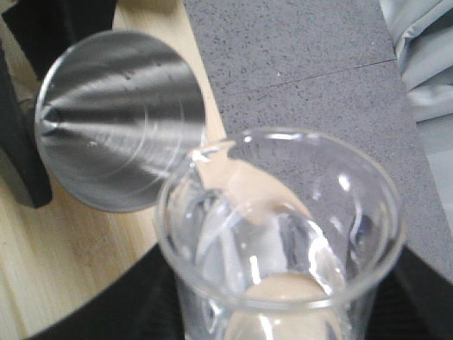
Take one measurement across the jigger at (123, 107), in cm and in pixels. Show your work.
Actual size ≈ 4.6 cm
Opposite edges: (63, 185), (170, 47)
Size in the image = √((170 - 63)² + (185 - 47)²) = 175 px
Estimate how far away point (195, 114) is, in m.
0.127
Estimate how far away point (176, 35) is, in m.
0.284
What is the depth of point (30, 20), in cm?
13.6
